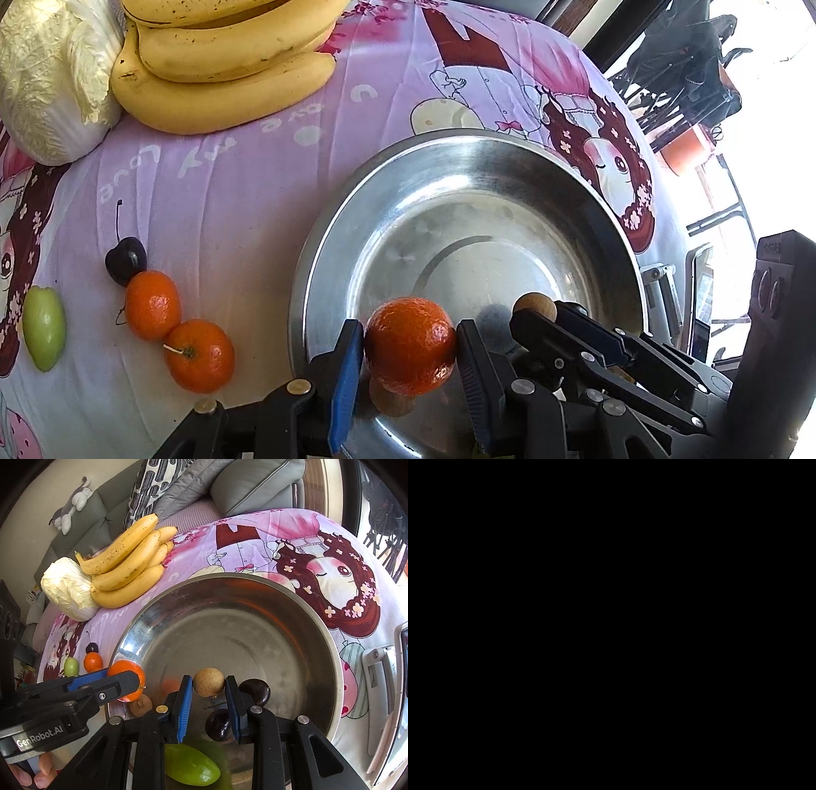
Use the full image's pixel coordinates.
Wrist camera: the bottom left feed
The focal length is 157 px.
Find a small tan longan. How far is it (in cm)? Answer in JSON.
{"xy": [208, 682], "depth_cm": 11.4}
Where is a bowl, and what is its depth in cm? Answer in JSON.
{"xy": [255, 581], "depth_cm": 14.1}
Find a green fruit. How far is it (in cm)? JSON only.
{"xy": [191, 764], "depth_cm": 9.4}
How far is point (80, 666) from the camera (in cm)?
24.0
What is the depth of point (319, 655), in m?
0.100
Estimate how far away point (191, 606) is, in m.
0.184
